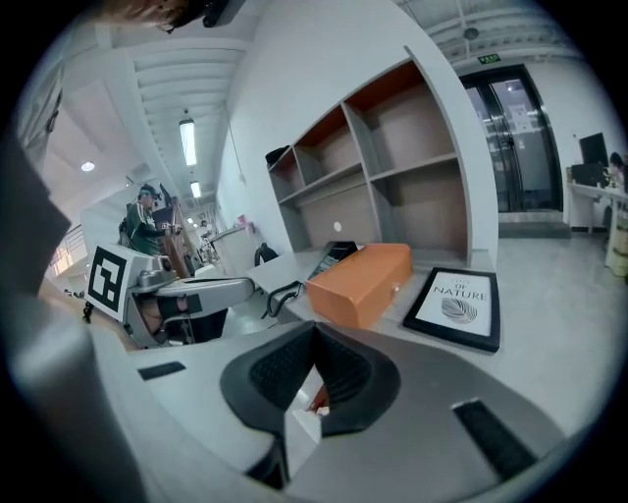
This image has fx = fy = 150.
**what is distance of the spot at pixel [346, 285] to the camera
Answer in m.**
0.270 metres

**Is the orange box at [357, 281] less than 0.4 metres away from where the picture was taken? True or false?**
True

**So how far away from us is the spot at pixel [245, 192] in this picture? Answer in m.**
1.654 metres

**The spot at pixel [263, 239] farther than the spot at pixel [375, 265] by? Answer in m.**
1.367 metres

